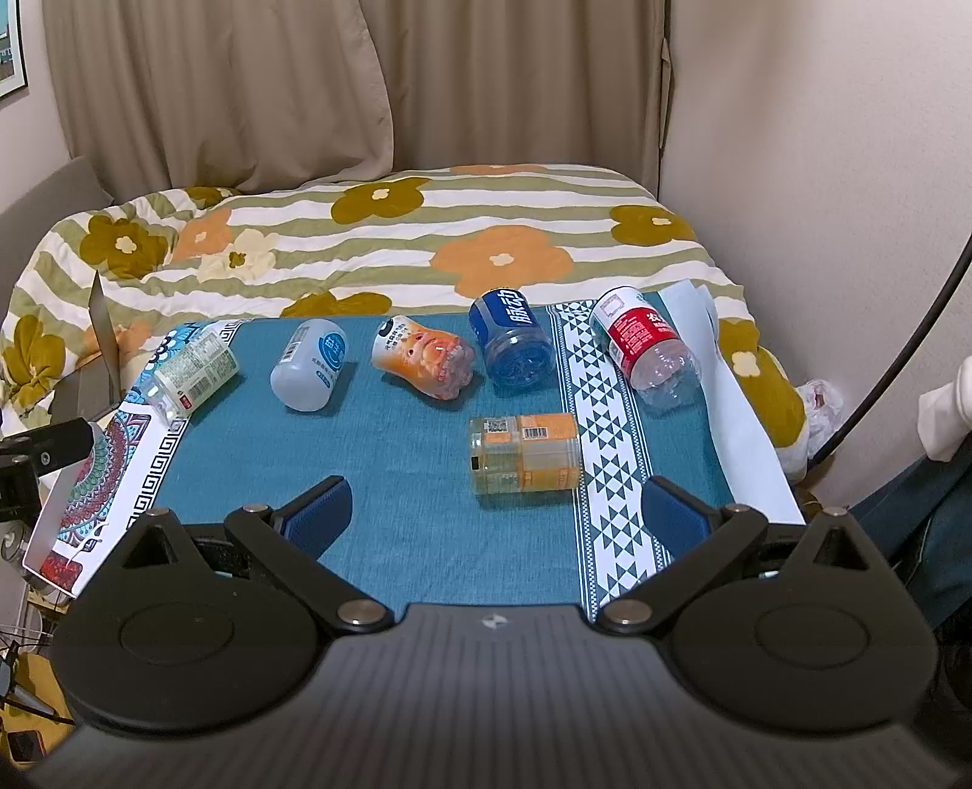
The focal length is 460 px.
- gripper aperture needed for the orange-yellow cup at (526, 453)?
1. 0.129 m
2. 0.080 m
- 2
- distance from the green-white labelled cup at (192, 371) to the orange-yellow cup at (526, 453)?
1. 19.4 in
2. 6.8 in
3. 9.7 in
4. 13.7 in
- 4
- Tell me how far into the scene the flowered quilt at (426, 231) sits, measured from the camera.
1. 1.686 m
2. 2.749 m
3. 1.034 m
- 3
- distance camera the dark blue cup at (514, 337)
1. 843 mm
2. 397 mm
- 2
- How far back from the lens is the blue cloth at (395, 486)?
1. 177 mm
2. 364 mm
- 2
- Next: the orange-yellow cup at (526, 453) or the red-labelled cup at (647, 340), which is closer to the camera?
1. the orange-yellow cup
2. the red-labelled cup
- 1
